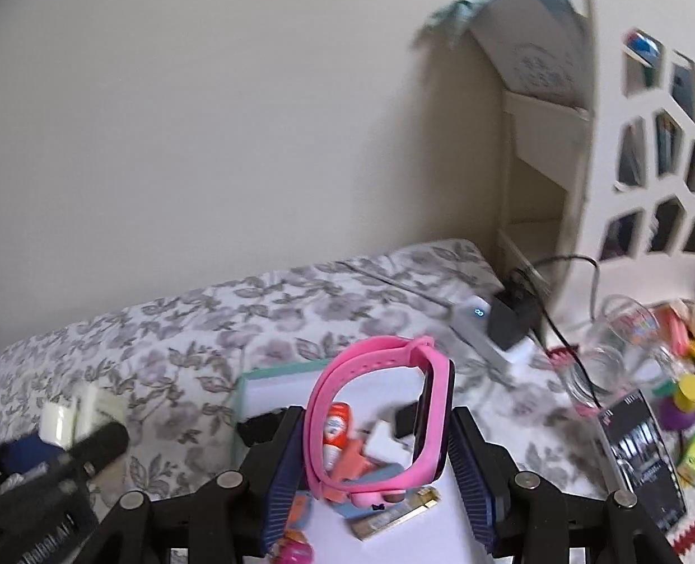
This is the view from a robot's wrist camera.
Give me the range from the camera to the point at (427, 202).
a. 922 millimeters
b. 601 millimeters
b
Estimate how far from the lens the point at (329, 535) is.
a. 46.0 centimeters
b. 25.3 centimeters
b
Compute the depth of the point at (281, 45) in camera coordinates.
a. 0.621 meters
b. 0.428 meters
b
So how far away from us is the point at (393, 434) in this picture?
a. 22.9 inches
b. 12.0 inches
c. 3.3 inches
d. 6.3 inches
b
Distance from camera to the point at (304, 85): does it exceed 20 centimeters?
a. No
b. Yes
b
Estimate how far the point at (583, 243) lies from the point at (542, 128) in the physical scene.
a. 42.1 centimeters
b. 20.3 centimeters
b
